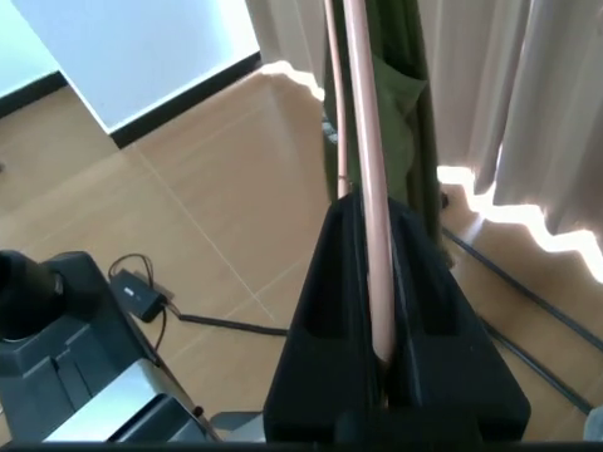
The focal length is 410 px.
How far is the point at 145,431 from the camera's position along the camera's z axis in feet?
1.267

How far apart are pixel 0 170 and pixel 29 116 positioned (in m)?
0.378

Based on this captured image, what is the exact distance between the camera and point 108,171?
1.816 m

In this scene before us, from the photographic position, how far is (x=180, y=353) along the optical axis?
1245 millimetres

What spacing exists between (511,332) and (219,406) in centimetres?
79.5

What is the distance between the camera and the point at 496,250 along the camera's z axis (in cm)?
111.1

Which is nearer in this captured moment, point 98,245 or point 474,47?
point 474,47

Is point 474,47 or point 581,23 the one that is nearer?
point 581,23

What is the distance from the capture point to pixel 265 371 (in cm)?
113.7

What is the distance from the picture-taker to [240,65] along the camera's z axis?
196.2cm

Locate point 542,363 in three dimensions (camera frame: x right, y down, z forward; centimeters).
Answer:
(57.8, 33.1, 92.1)

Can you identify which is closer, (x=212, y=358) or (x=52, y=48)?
(x=212, y=358)

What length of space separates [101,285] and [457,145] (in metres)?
1.040

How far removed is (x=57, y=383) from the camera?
17.78 inches

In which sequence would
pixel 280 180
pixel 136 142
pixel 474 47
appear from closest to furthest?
pixel 474 47, pixel 280 180, pixel 136 142

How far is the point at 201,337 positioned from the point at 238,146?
0.776 metres

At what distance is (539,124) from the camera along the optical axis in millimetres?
923

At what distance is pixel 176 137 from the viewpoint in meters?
1.812

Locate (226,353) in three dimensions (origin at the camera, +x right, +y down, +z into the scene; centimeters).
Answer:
(-21.1, 36.8, 119.9)

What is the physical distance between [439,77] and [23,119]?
2177 mm

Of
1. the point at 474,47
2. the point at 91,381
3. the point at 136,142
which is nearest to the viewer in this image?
the point at 91,381

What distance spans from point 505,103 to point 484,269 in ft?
1.458

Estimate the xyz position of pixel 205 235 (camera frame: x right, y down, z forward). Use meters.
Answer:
(-0.330, 0.033, 1.465)
